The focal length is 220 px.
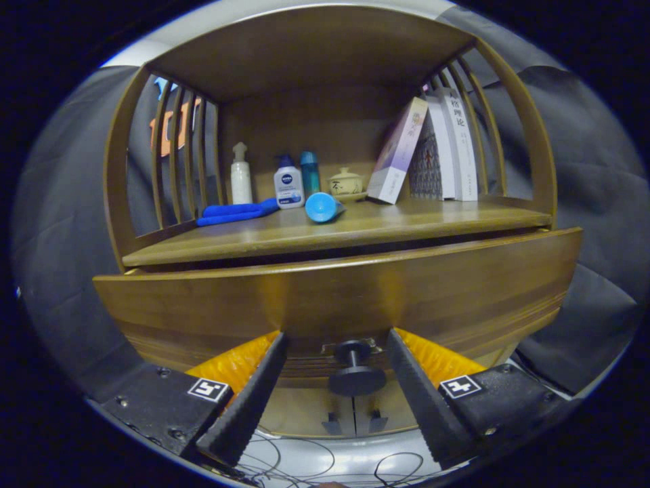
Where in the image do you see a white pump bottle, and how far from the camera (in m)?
[242,177], 0.442 m

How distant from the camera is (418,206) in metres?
0.29

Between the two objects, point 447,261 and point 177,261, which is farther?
point 177,261

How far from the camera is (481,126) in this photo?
0.24m

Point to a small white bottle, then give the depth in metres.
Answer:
(289, 184), 0.447 metres

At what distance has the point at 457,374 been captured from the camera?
0.07 meters

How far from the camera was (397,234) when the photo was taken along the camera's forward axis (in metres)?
0.16

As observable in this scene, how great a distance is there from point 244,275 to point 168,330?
11.8 centimetres

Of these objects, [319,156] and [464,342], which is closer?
[464,342]

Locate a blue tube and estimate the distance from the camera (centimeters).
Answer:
(323, 207), 21.1 centimeters

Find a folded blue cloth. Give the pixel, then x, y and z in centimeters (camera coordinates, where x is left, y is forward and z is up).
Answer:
(235, 212), at (16.1, 36.6, 6.5)

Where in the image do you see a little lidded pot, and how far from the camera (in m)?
(346, 183), 0.411 m

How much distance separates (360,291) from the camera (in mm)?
129

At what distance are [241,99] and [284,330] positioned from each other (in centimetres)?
61.2

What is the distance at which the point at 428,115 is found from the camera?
0.30 meters

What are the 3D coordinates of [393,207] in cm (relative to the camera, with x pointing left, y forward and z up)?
(-9.7, 29.9, 6.0)

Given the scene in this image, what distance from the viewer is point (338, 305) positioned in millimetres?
132

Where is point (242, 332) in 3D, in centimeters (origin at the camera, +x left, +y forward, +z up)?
(6.2, 14.0, -7.4)

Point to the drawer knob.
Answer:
(355, 372)

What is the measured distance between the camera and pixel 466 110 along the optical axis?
10.20 inches

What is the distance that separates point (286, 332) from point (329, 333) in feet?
0.10

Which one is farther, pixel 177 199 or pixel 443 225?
pixel 177 199

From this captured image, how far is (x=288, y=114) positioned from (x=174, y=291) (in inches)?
19.88
